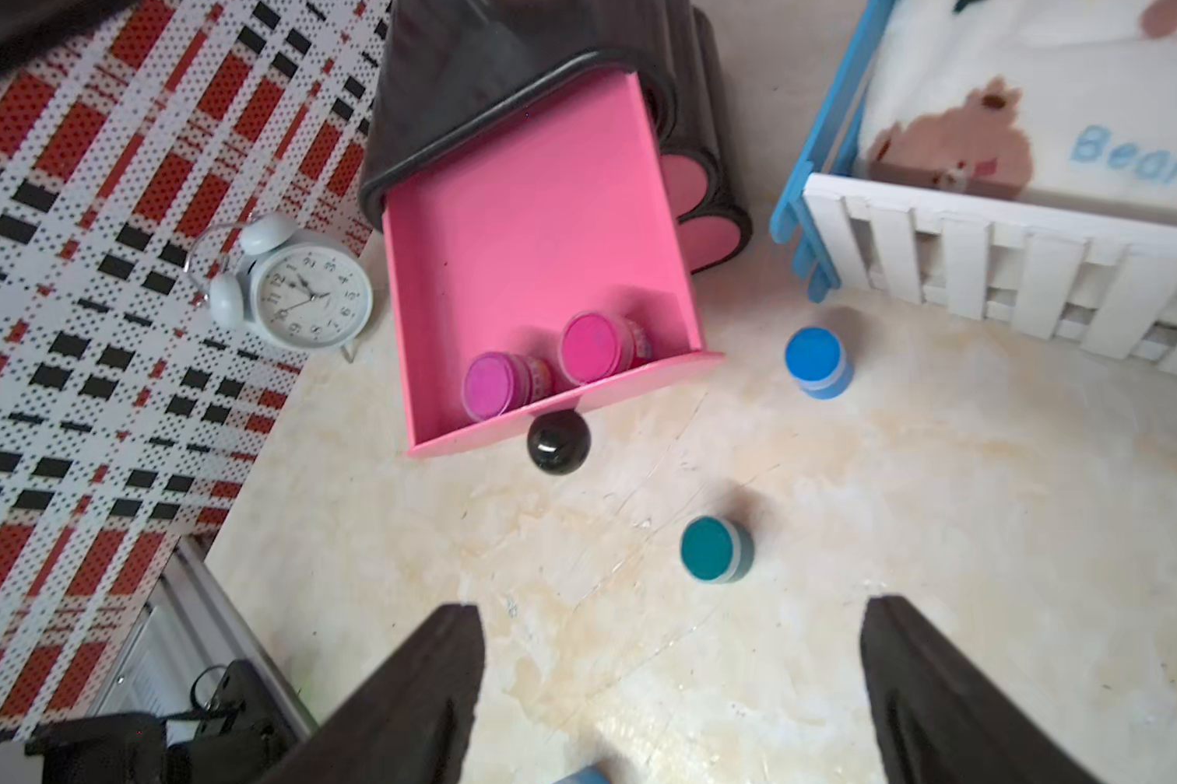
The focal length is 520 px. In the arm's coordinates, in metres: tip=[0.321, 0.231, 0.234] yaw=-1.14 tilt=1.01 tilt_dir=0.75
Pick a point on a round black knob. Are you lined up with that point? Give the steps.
Round black knob: pixel (558, 440)
Spot straight below the gripper: (856, 636)
Gap right in the image ≈ -0.104 m
Gap up in the image ≈ 0.075 m
Image right, in the arm's axes = (cos(yaw), sin(yaw)) = (cos(-1.14), sin(-1.14)) = (0.418, -0.909)
Image up, in the arm's axes = (-sin(yaw), cos(yaw)) = (0.909, 0.418)
Move = gap right × image right + gap up × image up = -0.104 × (0.418, -0.909) + 0.075 × (0.909, 0.418) = (0.025, 0.126) m
New position = tip + move = (0.321, 0.231) + (0.025, 0.126) = (0.346, 0.357) m
Length of the move = √(0.025² + 0.126²) = 0.128 m
Lined up (within 0.02 m)? 0.128 ≥ 0.02, so no
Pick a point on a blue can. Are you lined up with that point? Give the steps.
Blue can: pixel (817, 362)
Spot straight below the gripper: (856, 636)
Gap right in the image ≈ 0.005 m (measured in the arm's xy plane; from this camera angle, the point appears left of the landing spot)
Gap up in the image ≈ 0.128 m
Image right, in the arm's axes = (cos(yaw), sin(yaw)) = (cos(-1.14), sin(-1.14)) = (0.418, -0.909)
Image up, in the arm's axes = (-sin(yaw), cos(yaw)) = (0.909, 0.418)
Move = gap right × image right + gap up × image up = 0.005 × (0.418, -0.909) + 0.128 × (0.909, 0.418) = (0.118, 0.049) m
New position = tip + move = (0.321, 0.231) + (0.118, 0.049) = (0.439, 0.280) m
Length of the move = √(0.118² + 0.049²) = 0.128 m
Lined up (within 0.02 m)? 0.128 ≥ 0.02, so no
